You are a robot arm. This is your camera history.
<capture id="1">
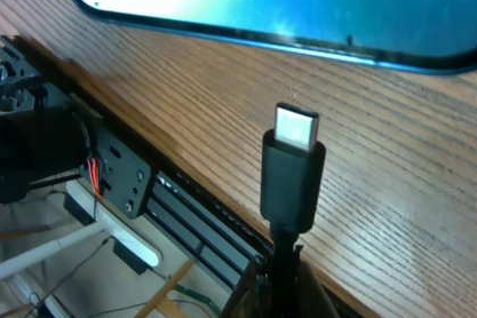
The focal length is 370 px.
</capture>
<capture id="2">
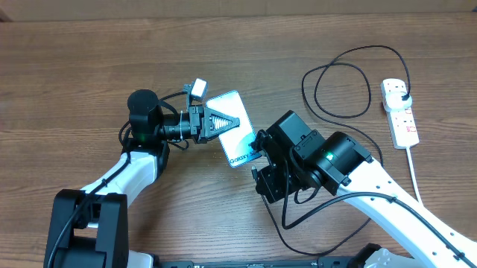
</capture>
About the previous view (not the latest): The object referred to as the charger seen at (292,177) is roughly 29 mm long.
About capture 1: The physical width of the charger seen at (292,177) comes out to 14 mm.
